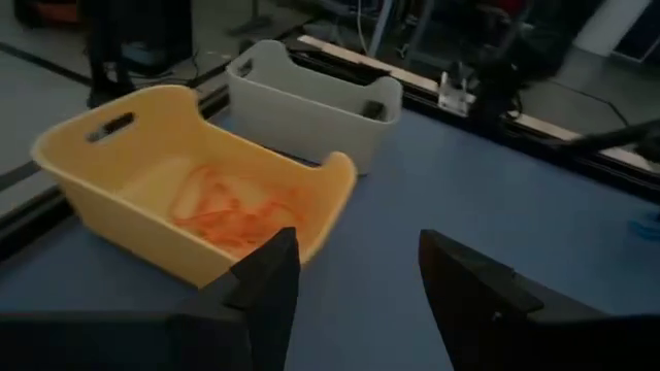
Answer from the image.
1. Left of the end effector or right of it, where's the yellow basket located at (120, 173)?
Left.
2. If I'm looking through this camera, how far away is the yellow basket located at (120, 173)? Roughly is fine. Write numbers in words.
Two hundred ninety-four millimetres.
